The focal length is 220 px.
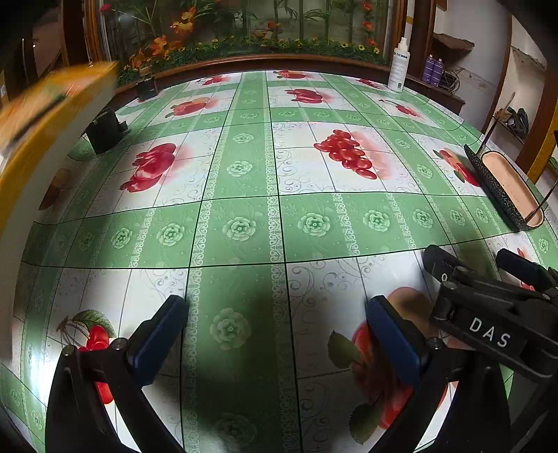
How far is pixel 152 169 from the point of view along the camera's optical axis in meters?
0.192

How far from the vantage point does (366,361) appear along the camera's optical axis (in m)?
0.092

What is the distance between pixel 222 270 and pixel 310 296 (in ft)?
0.178

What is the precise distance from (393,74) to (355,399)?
2.180 feet

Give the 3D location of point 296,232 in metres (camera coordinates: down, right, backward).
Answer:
(-0.001, 0.013, -0.143)

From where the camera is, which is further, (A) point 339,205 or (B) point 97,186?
(B) point 97,186

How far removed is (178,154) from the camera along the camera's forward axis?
206mm

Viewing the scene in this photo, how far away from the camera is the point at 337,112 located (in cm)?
27.3

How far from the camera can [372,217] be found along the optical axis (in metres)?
0.150

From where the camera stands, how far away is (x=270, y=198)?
16.2cm

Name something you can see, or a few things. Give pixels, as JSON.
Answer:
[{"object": "blurred yellow box", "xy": [52, 104]}]

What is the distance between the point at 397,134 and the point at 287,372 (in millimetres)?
308

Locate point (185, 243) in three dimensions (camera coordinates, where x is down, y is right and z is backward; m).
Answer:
(0.006, -0.063, -0.138)

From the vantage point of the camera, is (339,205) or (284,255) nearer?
(284,255)

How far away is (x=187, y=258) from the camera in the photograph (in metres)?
0.131

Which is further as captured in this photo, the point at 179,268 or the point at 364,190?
the point at 364,190

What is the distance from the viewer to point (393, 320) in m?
0.079

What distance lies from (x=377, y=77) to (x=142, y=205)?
1430 mm
